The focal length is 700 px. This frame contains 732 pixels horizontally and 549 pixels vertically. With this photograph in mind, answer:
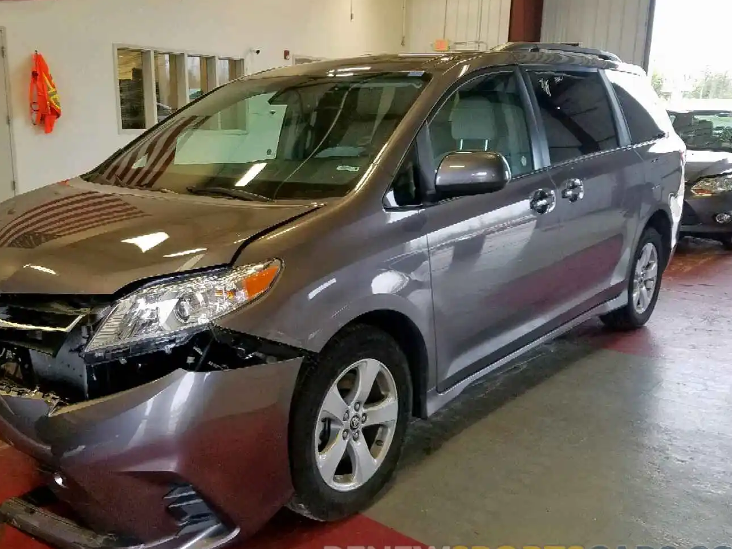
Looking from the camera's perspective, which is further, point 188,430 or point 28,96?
point 28,96

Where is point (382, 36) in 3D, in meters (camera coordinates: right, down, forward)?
(0.37, -5.26, 15.29)

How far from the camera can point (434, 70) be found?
277 cm

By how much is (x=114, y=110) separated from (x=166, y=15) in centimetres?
179

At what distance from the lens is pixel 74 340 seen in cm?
181

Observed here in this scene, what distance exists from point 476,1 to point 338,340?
48.0ft

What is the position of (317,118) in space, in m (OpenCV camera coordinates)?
(-0.20, -0.64, 2.83)

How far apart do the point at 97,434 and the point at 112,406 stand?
0.08 m

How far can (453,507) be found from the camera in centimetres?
250

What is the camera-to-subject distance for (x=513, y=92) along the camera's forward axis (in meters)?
3.09

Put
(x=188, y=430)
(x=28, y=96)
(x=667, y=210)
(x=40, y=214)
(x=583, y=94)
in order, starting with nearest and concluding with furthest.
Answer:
(x=188, y=430) < (x=40, y=214) < (x=583, y=94) < (x=667, y=210) < (x=28, y=96)

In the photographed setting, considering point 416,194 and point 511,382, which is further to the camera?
point 511,382

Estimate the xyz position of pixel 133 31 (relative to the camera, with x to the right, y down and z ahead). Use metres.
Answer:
(-3.54, -3.71, 10.38)

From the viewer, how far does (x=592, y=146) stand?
11.7 feet

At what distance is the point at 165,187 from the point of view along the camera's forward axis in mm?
2576

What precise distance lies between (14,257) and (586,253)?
103 inches

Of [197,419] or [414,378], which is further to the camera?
[414,378]

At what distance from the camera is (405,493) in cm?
258

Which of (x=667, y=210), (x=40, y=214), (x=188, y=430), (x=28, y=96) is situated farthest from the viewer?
(x=28, y=96)

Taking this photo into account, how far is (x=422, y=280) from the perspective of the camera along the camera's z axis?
8.04 feet

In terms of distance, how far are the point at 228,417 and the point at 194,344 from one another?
0.72ft

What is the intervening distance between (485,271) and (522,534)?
3.18 ft

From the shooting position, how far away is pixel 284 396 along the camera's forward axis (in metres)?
1.99
